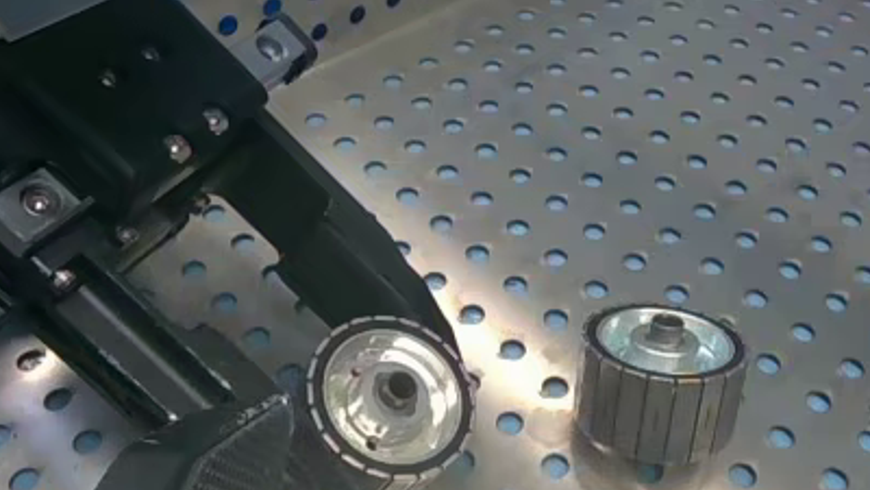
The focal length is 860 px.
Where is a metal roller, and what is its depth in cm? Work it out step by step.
Position in the image: (660, 386)
Opposite edges: (578, 375), (740, 394)
Apparent size = √((740 − 578)² + (394 − 375)²) = 163 px
Physical size ≈ 3.6 cm
Distance = focal length × physical size ÷ apparent size = 860 × 3.6 ÷ 163 = 19.0 cm
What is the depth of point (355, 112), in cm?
28.5
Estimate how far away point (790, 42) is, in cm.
32.5
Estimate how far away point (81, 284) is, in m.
0.152
